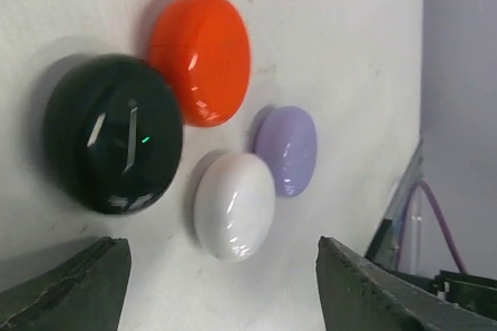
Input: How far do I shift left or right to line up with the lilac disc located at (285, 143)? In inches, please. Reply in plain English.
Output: From here, 1.3 in to the right.
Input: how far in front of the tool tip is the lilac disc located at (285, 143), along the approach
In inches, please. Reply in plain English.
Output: That'd be 3.0 in.
